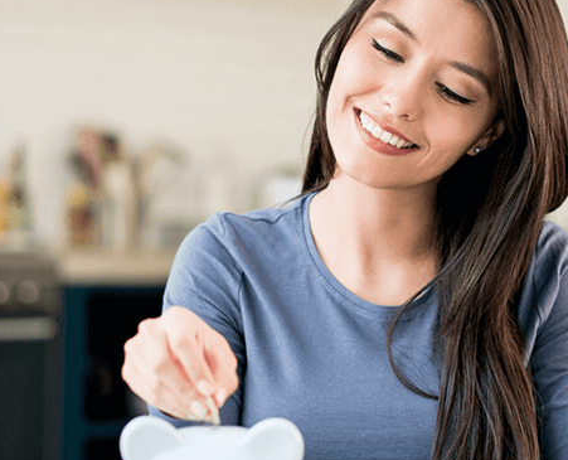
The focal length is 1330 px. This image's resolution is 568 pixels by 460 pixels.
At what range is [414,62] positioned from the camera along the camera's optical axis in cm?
138

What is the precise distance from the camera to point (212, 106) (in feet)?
15.1

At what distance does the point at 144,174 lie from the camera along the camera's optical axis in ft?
14.5

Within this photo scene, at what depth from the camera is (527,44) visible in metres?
1.37

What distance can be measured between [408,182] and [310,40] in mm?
3428

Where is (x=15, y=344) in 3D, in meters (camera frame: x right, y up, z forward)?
(-0.71, -0.30, 3.51)

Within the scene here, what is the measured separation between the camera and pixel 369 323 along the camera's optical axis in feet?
4.79

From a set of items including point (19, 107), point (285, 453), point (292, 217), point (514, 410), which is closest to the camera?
point (285, 453)

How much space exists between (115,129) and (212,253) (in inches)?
116

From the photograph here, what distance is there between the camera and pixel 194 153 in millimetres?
4557

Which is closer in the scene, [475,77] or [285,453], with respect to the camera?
[285,453]

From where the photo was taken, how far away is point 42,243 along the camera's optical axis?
4.02 m

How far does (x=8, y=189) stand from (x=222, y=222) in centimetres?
269

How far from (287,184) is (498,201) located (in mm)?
2884

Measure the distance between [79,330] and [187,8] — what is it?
4.63 ft

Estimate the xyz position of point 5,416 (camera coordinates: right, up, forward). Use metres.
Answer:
(-0.74, -0.50, 3.50)

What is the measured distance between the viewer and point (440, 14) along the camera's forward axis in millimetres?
1377

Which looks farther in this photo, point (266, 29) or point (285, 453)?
point (266, 29)

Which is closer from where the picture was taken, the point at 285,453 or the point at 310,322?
the point at 285,453

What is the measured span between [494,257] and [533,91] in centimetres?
19

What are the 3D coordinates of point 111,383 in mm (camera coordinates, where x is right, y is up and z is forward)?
(-494, -439, 3771)

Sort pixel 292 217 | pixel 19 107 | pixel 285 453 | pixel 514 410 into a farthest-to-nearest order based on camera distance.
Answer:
pixel 19 107 > pixel 292 217 > pixel 514 410 > pixel 285 453

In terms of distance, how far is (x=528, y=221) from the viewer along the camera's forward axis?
4.78ft
